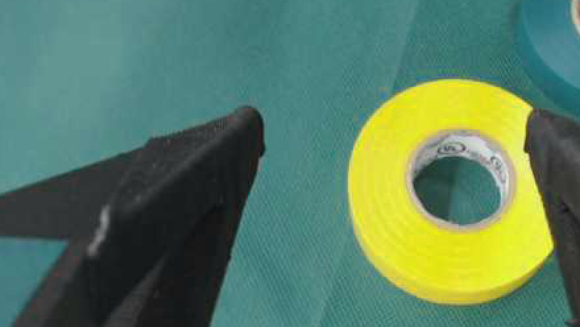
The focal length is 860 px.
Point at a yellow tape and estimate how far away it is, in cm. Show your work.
Location: (447, 264)
Edge pixels: (428, 83), (463, 304)
Apparent size = √((463 - 428)² + (304 - 83)²) = 224 px
Real size ≈ 7.5 cm
Distance from the camera = focal length · real size / apparent size = 860 · 7.5 / 224 = 28.8 cm
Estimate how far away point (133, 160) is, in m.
0.117
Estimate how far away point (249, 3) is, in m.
0.334
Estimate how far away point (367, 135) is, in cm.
28.8
